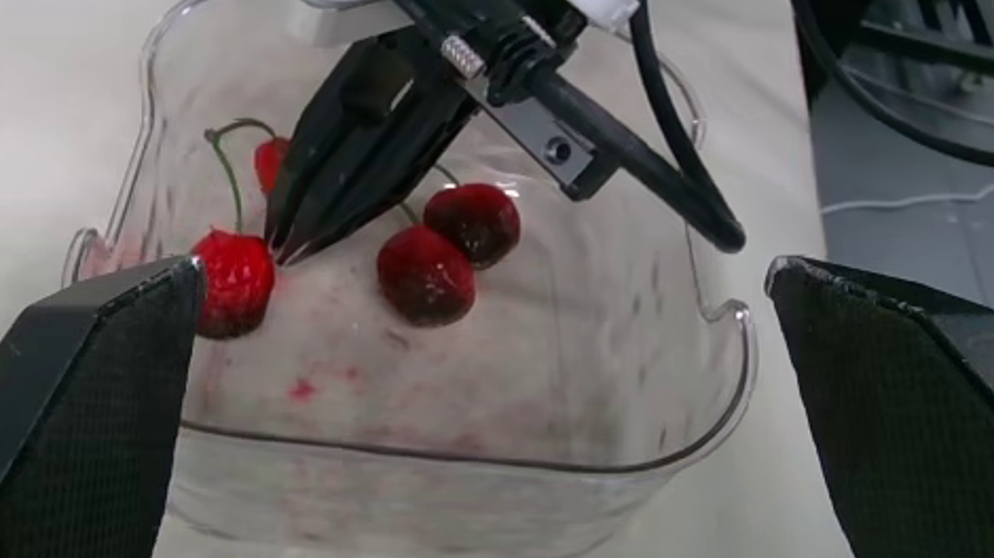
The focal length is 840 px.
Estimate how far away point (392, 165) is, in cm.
22.0
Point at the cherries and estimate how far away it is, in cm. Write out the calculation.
Location: (430, 269)
Edges: (388, 242), (461, 315)
Apparent span = √((461 - 388)² + (315 - 242)²) = 103 px
Real span ≈ 3.2 cm
Distance = focal length · real span / apparent span = 840 · 3.2 / 103 = 26.1 cm
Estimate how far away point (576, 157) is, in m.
0.179
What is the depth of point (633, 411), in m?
0.252
